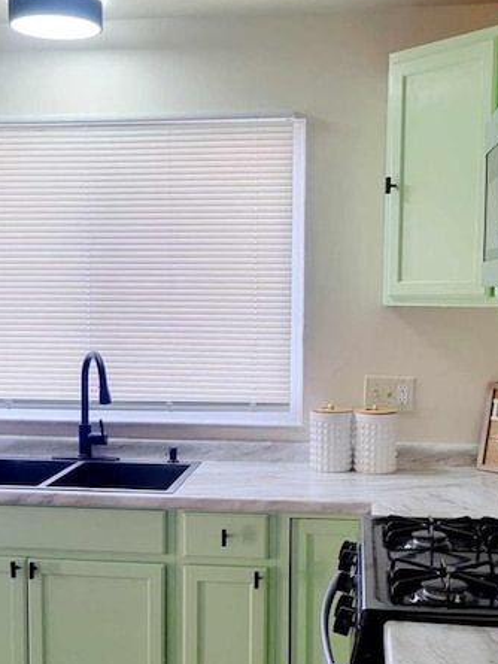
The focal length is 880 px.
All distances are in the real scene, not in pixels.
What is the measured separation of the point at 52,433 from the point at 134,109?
116 cm

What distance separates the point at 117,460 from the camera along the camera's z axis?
2.97 metres

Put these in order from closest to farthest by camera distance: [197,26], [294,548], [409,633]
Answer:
[409,633] → [294,548] → [197,26]

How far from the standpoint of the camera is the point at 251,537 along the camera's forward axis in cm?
246

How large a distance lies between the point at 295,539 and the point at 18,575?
0.82m

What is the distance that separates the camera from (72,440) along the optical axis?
310 cm

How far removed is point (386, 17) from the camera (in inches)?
117

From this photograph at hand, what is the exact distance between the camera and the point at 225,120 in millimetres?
3033

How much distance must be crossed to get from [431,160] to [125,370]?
125cm

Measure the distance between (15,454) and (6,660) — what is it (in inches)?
31.2

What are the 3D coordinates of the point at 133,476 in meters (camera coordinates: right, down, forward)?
(-0.40, 0.50, 2.98)

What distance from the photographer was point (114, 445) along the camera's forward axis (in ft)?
10.1

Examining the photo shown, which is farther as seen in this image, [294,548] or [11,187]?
[11,187]

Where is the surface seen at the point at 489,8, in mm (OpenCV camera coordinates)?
(755, -1013, 2908)

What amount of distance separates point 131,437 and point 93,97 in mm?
1186

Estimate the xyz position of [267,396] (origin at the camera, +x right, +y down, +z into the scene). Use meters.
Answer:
(0.06, 0.23, 3.07)

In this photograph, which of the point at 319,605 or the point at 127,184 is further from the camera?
the point at 127,184

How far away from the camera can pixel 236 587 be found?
246cm

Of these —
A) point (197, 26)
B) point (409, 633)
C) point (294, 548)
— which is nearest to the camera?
point (409, 633)

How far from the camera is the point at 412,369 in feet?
9.83

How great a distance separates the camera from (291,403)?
3060 mm

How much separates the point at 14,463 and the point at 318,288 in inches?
47.7

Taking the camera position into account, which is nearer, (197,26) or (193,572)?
(193,572)
